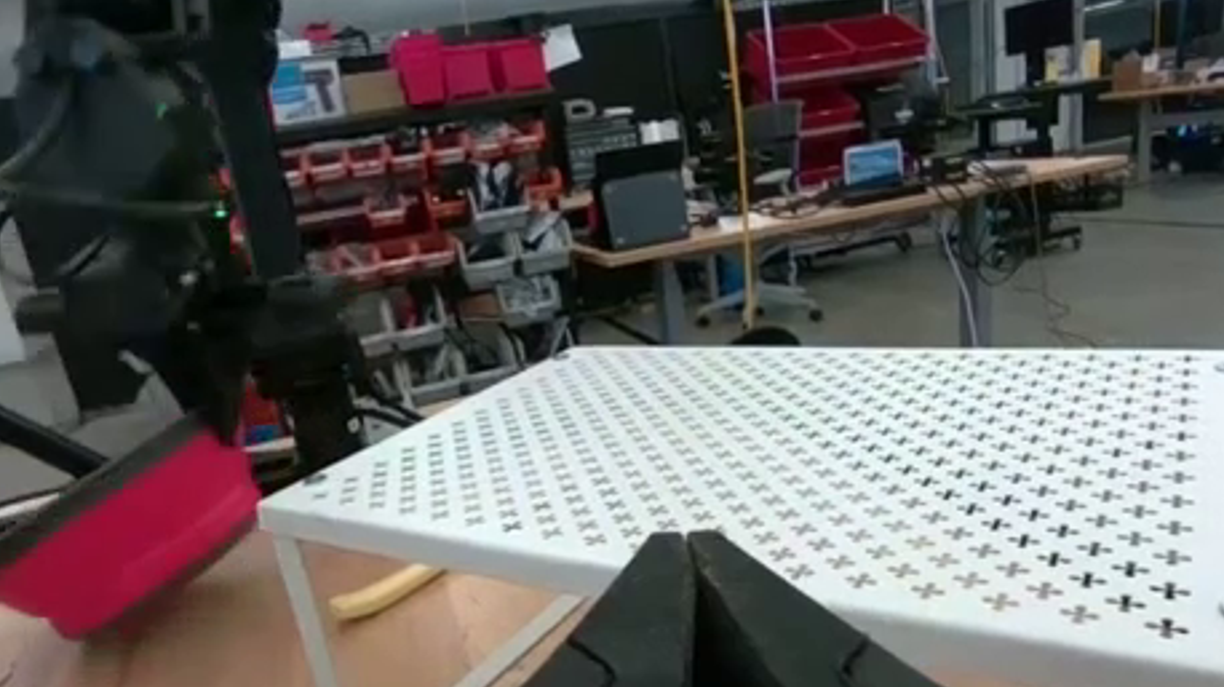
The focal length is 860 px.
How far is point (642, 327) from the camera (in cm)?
389.9
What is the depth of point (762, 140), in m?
3.673
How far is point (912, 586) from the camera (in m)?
0.209
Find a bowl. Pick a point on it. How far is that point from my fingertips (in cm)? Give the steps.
Where the fingertips would meet: at (681, 564), depth ≈ 10.9 cm
Bowl: at (126, 535), depth ≈ 50.6 cm
Forward = object depth - fingertip depth = 50.6 - 10.9 = 39.7 cm
Right of the fingertips ≈ -28.9 cm
Down from the fingertips ≈ 5.2 cm
Total distance = sqrt(forward^2 + right^2 + down^2) = sqrt(39.7^2 + (-28.9)^2 + 5.2^2) = 49.4 cm
